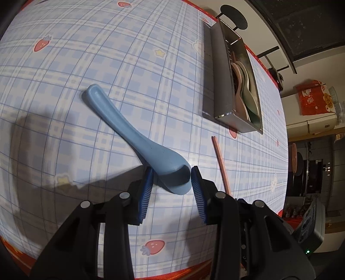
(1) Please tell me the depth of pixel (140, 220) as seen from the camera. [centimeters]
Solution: Roughly 6.5 centimeters
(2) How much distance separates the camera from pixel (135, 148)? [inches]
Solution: Roughly 4.9 inches
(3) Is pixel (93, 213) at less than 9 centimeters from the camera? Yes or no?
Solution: Yes
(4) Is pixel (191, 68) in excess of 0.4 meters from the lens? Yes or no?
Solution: No
